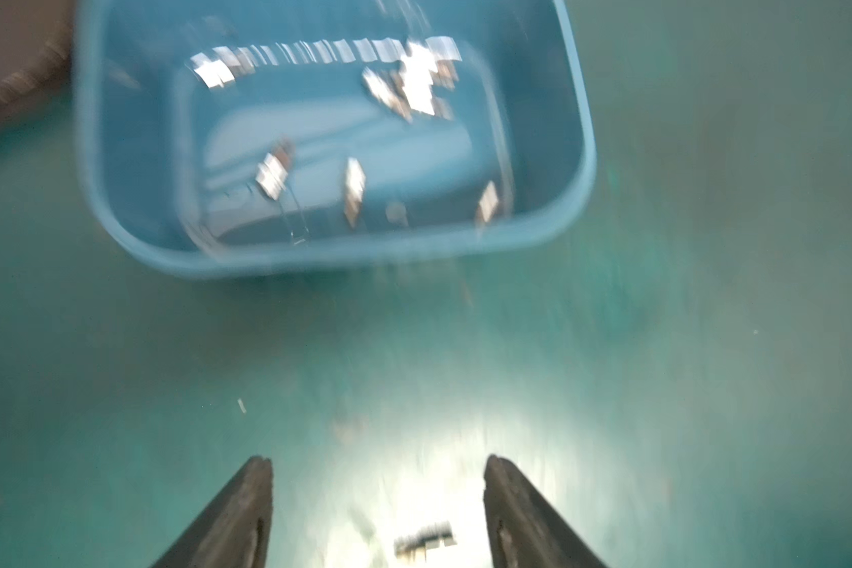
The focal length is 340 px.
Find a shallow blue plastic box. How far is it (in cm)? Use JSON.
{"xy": [173, 139], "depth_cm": 20.5}
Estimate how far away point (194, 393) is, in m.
0.197
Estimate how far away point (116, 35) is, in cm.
16.8
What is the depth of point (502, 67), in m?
0.222
